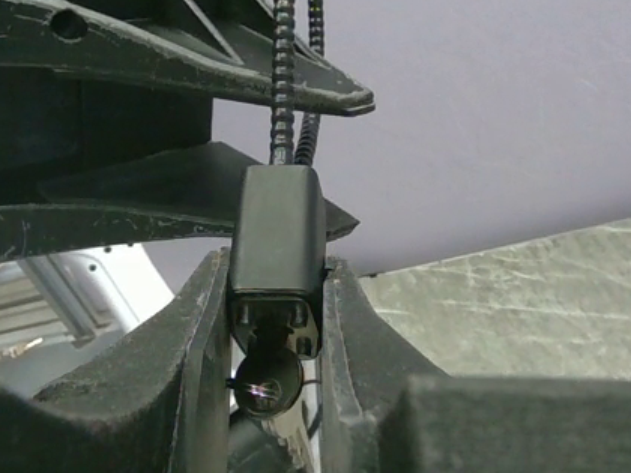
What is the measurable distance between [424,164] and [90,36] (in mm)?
588

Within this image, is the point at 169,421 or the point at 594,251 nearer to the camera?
the point at 169,421

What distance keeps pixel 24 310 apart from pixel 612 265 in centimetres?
75.8

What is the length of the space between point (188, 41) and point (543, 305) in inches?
23.33

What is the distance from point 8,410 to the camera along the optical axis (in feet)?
0.12

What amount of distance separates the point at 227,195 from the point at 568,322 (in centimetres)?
56.0

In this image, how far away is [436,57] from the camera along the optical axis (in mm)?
645

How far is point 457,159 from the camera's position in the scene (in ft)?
2.38

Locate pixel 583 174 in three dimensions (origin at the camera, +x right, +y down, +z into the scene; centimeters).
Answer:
(30.8, -7.1, 74.7)

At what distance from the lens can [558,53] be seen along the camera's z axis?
0.65 meters

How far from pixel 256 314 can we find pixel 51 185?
10.6cm

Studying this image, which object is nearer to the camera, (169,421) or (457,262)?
(169,421)

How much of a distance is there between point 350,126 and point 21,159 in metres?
0.52

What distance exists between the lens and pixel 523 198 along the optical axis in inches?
30.04

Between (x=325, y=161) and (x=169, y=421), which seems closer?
(x=169, y=421)

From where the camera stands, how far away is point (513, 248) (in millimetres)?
769

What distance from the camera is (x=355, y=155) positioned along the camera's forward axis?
0.71 m

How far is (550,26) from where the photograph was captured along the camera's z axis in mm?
629

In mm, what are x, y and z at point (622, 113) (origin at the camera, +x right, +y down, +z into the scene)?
(332, -134, 699)

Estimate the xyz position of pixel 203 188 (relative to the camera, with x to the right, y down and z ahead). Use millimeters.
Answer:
(-35, -15, 203)

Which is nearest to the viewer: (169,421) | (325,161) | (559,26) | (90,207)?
(169,421)

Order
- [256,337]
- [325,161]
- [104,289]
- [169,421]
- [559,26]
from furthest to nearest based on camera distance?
[325,161] > [559,26] > [104,289] > [256,337] > [169,421]

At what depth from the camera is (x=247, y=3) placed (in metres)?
0.20
